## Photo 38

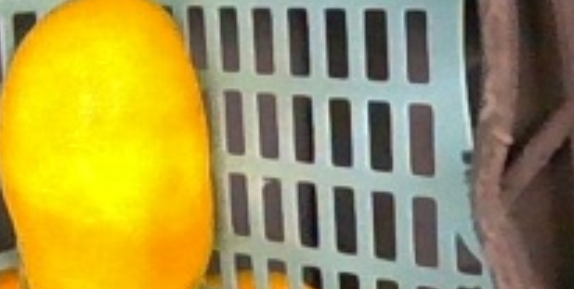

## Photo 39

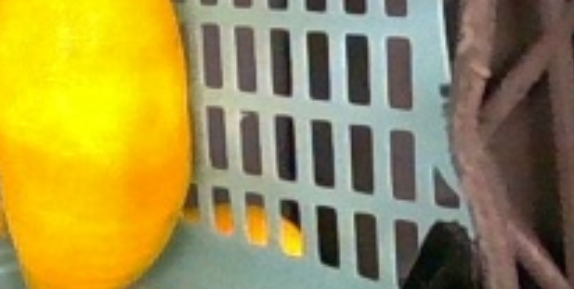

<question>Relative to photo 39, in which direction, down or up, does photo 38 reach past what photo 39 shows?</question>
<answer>up</answer>
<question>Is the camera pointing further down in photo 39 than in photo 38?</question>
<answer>yes</answer>
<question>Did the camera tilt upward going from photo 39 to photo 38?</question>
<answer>yes</answer>
